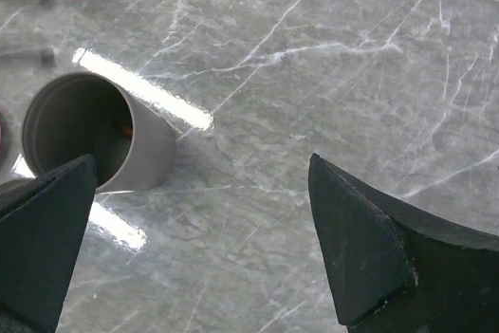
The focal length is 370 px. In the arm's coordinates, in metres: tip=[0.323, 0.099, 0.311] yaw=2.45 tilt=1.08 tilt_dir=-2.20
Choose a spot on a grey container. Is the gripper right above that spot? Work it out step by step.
Grey container: pixel (83, 115)
Going straight down, the gripper lands at: (242, 185)
Error right in the image ≈ -0.170 m
Error up in the image ≈ 0.074 m
Image right, in the arm's axes = (cos(yaw), sin(yaw)) = (cos(2.45), sin(2.45)) = (-0.770, 0.638)
Image up, in the arm's axes = (-sin(yaw), cos(yaw)) = (-0.638, -0.770)
Move = error right * image right + error up * image up = -0.170 * (-0.770, 0.638) + 0.074 * (-0.638, -0.770) = (0.084, -0.165) m
New position = tip + move = (0.323, 0.099) + (0.084, -0.165) = (0.407, -0.066) m
Length of the move = sqrt(0.084^2 + (-0.165)^2) = 0.185 m
Lined up (within 0.02 m)? 0.185 >= 0.02, so no
